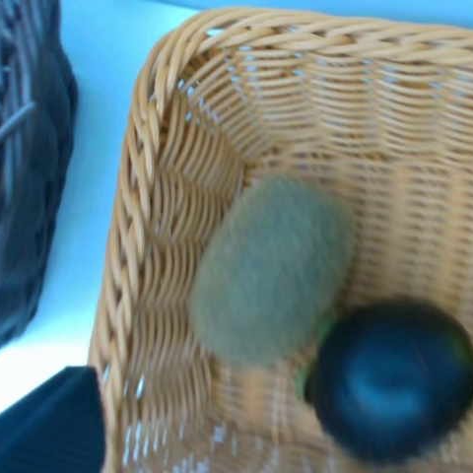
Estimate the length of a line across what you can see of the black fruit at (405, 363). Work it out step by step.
Physical size ≈ 6.2 cm
Edge pixels: (333, 436), (451, 317)
Size in the image = √((451 − 333)² + (436 − 317)²) = 168 px
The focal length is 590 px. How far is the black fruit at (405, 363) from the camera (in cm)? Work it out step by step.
Distance = focal length × physical size ÷ size in the image = 590 × 6.2 ÷ 168 = 21.8 cm
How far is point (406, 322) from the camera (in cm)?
21.1
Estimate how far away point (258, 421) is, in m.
0.27
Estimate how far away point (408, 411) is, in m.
0.20
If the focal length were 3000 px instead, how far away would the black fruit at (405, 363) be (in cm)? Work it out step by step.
Distance = focal length × physical size ÷ size in the image = 3000 × 6.2 ÷ 168 = 110.7 cm
